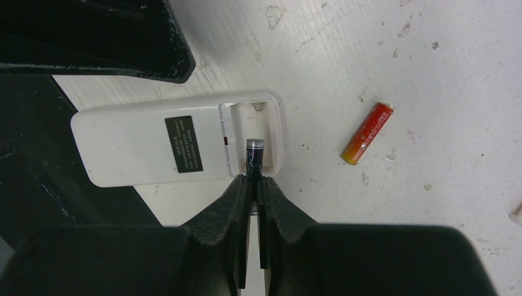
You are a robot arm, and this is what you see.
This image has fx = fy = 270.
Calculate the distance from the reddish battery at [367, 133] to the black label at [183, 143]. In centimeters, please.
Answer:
11.4 cm
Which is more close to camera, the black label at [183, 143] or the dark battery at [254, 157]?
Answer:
the dark battery
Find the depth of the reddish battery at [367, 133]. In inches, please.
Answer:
6.5 in
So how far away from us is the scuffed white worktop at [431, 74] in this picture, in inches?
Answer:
6.3 in
